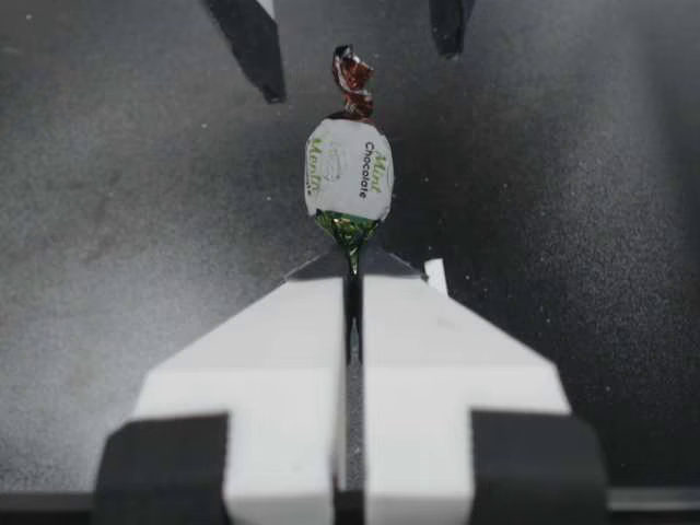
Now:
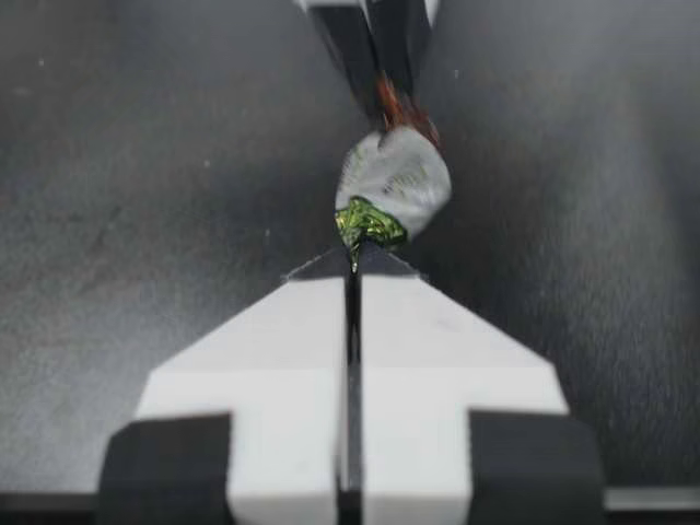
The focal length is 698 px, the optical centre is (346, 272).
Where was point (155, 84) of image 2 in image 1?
[146, 39]
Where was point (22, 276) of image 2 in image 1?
[27, 246]
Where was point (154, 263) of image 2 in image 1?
[157, 231]
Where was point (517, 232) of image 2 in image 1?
[518, 195]
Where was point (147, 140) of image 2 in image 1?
[141, 101]
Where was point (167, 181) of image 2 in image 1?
[165, 144]
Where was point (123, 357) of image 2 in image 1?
[131, 327]
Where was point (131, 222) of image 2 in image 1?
[131, 189]
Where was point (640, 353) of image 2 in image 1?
[638, 319]
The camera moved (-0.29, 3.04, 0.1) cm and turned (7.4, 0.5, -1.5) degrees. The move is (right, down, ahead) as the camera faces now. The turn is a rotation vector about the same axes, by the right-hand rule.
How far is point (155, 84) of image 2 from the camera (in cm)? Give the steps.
In image 1: (146, 39)
Lens distortion: small
With the camera's turn undone = (146, 39) rotated by (-7.4, -0.5, 1.5) degrees = (151, 130)
Parallax in y = 130 - 84 = 46 px
Pixels from centre = 130 - 272 = -142 px
Depth = (focal length * move down - pixels from centre * move ahead) / parallax = (698 * 3.04 - (-142) * 0.1) / 46 = (2121.92 - (-14.2)) / 46 = 2136.12 / 46 = 46.4 cm
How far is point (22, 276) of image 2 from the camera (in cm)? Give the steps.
In image 1: (27, 246)
Lens distortion: small
With the camera's turn undone = (27, 246) rotated by (-7.4, -0.5, 1.5) degrees = (18, 328)
Parallax in y = 328 - 276 = 52 px
Pixels from centre = 328 - 272 = 56 px
Depth = (focal length * move down - pixels from centre * move ahead) / parallax = (698 * 3.04 - 56 * 0.1) / 52 = (2121.92 - 5.6) / 52 = 2116.32 / 52 = 40.7 cm
